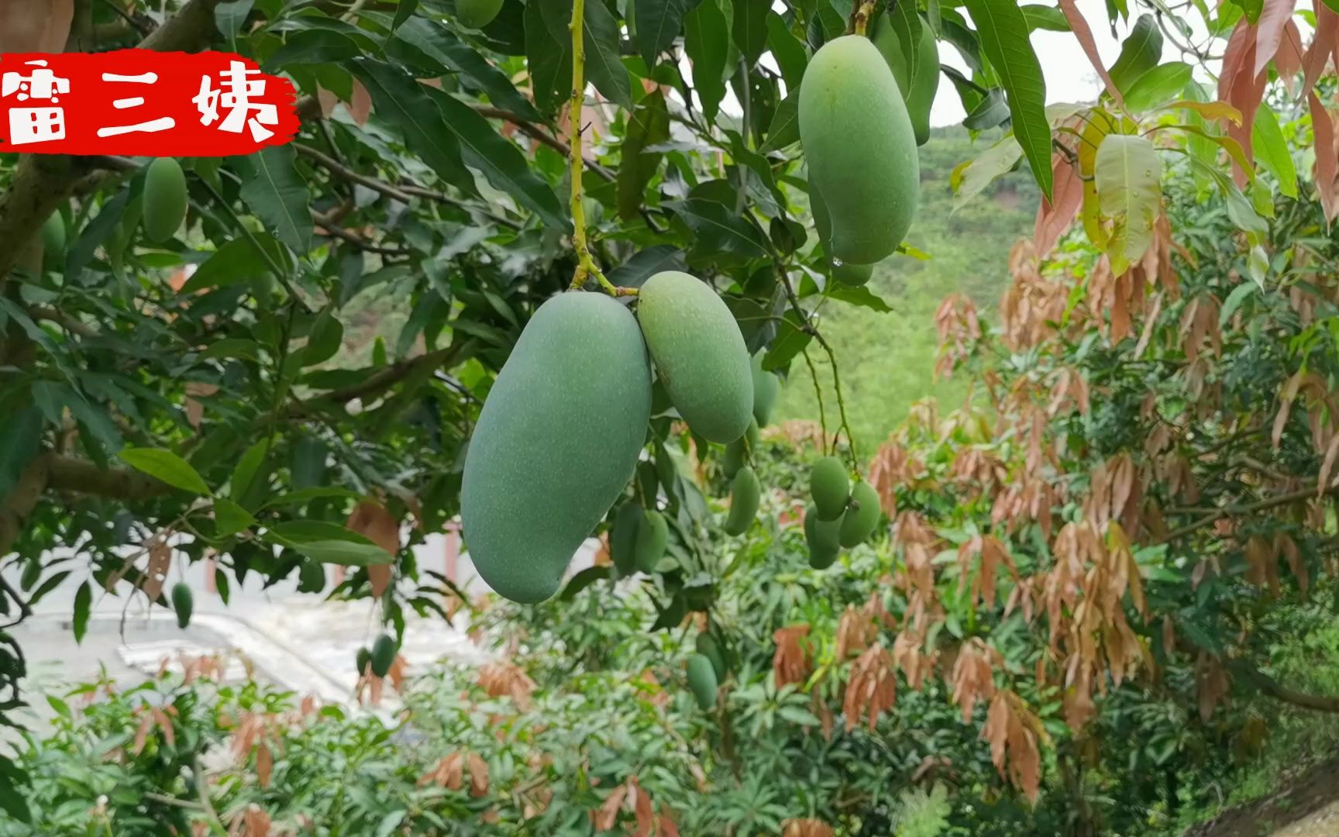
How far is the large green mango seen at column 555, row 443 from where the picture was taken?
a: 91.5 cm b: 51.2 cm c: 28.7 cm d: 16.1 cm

a

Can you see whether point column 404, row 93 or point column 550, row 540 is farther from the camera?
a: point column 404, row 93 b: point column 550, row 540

a

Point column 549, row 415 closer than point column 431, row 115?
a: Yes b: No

a

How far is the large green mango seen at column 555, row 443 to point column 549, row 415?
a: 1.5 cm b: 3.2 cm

a

